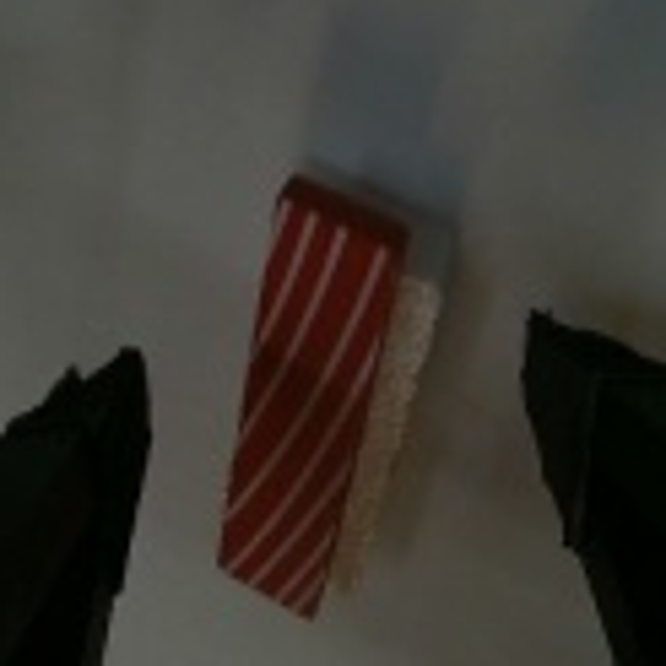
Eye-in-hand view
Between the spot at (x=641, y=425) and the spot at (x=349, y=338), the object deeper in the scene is the spot at (x=349, y=338).
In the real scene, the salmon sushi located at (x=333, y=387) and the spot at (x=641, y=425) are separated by 9.0 cm, point to point.
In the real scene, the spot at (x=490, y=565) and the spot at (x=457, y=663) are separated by 2.9 cm, point to point.
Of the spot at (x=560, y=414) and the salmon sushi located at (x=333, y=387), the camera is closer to the spot at (x=560, y=414).
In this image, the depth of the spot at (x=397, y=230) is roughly 18.0 cm.
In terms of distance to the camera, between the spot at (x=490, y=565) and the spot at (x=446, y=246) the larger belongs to the spot at (x=490, y=565).
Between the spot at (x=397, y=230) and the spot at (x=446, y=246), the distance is 1.4 cm.
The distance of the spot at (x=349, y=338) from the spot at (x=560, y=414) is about 6.0 cm.
